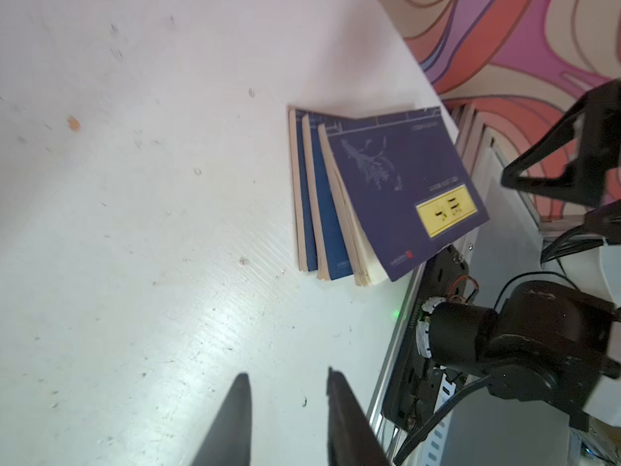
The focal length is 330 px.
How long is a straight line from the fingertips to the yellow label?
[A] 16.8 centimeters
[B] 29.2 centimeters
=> B
